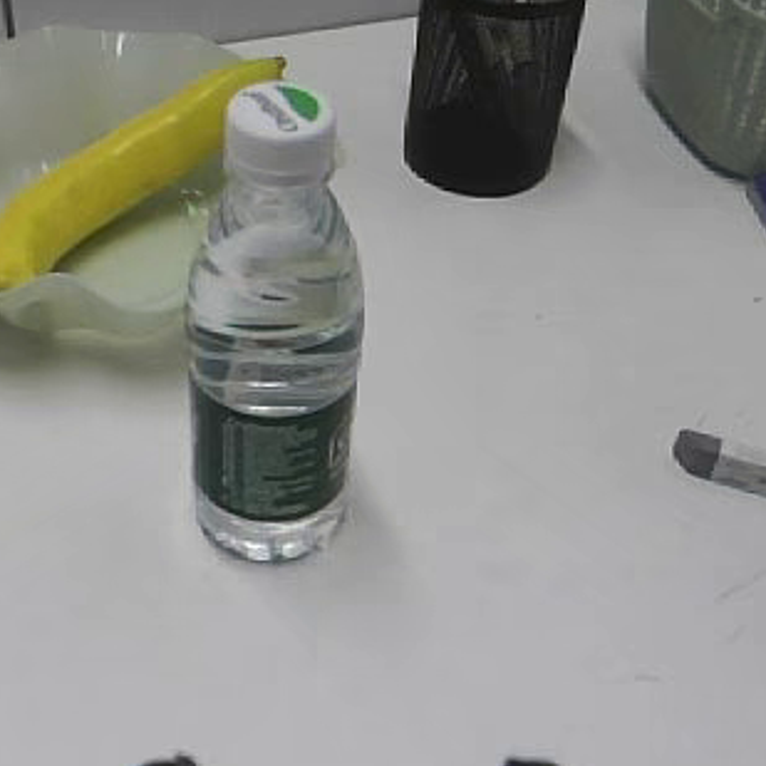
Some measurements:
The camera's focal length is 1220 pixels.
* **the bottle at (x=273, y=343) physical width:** 5.5 centimetres
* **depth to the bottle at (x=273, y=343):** 37.4 centimetres
